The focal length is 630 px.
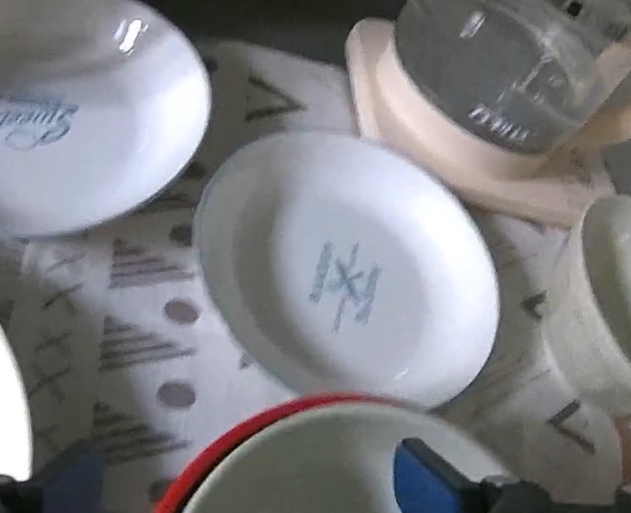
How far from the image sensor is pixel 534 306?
0.411 metres

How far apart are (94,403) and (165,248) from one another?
0.095 metres

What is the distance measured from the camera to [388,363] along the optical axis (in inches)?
13.40

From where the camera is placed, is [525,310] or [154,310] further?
[525,310]

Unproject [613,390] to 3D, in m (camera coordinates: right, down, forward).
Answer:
(0.182, 0.077, 0.340)

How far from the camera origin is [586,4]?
314 mm

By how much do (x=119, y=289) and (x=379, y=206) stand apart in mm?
170

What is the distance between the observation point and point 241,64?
16.64 inches

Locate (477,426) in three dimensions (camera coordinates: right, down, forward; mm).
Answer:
(94, 95, 340)

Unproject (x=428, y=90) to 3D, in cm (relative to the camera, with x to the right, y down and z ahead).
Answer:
(7.4, -10.8, 39.3)

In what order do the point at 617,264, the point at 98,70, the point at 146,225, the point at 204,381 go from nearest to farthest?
the point at 204,381 < the point at 146,225 < the point at 98,70 < the point at 617,264

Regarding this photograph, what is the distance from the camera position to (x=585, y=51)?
0.338 meters

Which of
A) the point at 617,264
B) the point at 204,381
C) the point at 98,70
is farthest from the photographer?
the point at 617,264

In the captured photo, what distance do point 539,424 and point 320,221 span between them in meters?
0.184

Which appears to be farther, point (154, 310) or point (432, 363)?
point (432, 363)

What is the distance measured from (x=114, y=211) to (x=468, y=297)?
0.207m

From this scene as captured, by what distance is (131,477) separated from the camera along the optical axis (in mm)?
256

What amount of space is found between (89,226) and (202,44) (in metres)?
0.186

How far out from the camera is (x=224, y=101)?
399 millimetres

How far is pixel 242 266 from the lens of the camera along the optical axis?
0.336m

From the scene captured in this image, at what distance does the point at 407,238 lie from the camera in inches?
15.31

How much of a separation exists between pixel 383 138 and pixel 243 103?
0.309ft
